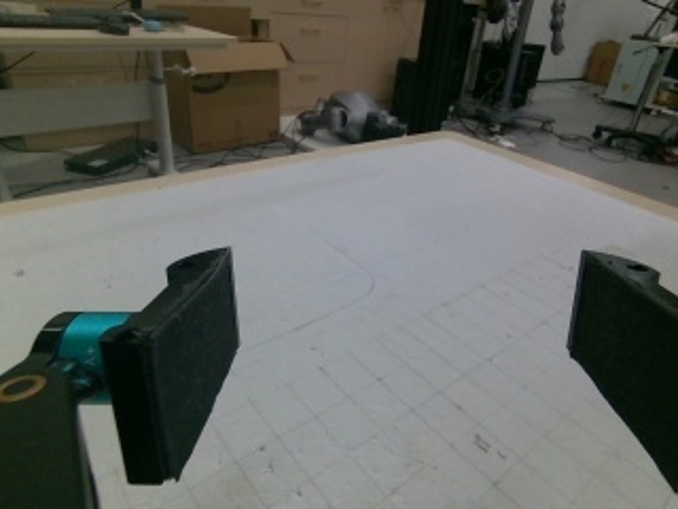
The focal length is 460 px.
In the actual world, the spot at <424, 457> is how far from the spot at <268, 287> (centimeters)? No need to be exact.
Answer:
about 14 cm
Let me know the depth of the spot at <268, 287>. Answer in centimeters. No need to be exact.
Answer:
about 29 cm
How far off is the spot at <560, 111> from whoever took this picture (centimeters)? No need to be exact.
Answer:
about 413 cm
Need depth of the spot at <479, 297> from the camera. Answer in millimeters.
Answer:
about 300 mm
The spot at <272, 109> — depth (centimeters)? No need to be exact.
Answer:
about 253 cm
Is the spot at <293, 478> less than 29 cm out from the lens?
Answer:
yes
